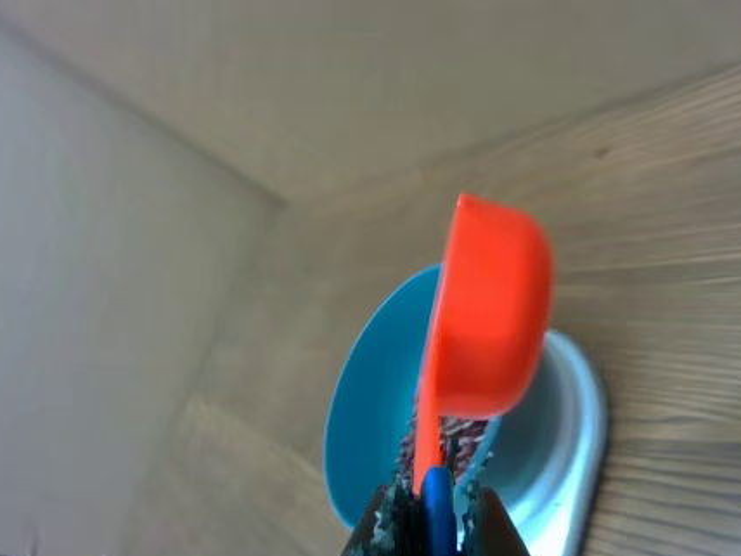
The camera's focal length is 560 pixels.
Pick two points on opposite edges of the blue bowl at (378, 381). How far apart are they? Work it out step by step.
True size ≈ 15.6 cm
Edges: (342, 522), (402, 285)
Apparent size = √((402 - 342)² + (522 - 285)²) = 244 px
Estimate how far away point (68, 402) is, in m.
0.925
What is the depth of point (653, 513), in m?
0.304
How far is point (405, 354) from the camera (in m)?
0.415
